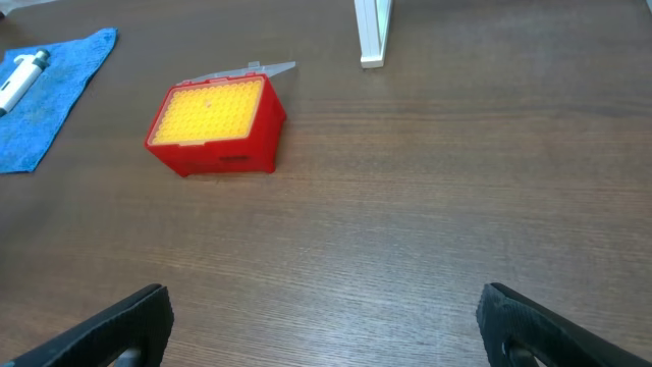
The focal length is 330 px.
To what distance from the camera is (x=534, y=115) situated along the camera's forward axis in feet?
0.993

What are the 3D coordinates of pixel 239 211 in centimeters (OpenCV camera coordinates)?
(-8.5, 2.6, 33.8)

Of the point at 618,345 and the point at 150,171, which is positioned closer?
the point at 618,345

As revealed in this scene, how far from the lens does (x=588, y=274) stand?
0.231m

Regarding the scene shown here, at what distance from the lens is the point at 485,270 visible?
250 mm

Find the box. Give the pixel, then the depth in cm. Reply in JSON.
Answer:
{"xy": [216, 126], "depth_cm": 32.3}

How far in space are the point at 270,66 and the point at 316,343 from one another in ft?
1.117

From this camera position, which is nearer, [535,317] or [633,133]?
[535,317]

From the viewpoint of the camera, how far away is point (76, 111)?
516mm

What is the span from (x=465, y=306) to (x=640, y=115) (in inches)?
8.67

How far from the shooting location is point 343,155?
337 millimetres

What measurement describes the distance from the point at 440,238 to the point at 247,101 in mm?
219

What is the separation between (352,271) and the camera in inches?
10.90

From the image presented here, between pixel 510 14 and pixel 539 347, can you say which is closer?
pixel 539 347

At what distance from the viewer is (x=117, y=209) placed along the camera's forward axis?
0.385m

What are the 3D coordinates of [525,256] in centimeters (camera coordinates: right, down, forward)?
(15.0, 5.3, 24.7)

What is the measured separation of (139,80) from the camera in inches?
20.19

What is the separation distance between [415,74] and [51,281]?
45.5cm
